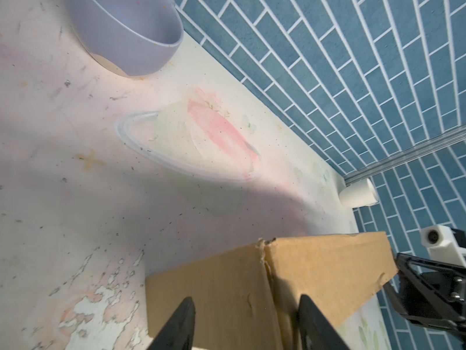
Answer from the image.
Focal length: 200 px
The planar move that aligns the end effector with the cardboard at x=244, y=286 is 0mm left and 5mm up.
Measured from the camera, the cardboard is 96mm away.
